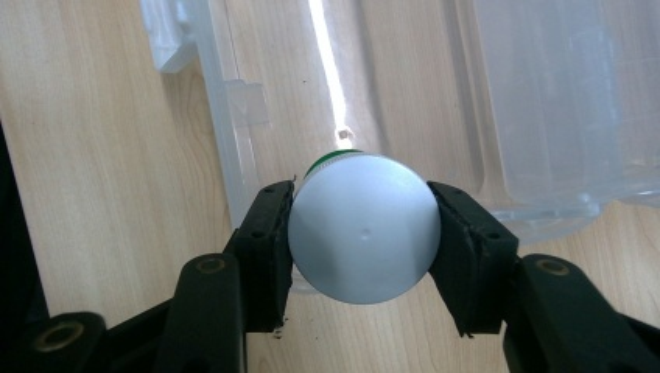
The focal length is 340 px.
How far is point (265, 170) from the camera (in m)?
0.25
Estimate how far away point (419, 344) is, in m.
0.27
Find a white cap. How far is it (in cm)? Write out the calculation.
Location: (365, 213)
Edge pixels: (292, 205), (434, 252)
Size in pixels = √((434 - 292)² + (252 - 205)²) = 150 px
Real size ≈ 3.8 cm
Distance from the camera = focal length × real size / size in pixels = 340 × 3.8 / 150 = 8.6 cm
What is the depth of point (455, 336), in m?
0.27
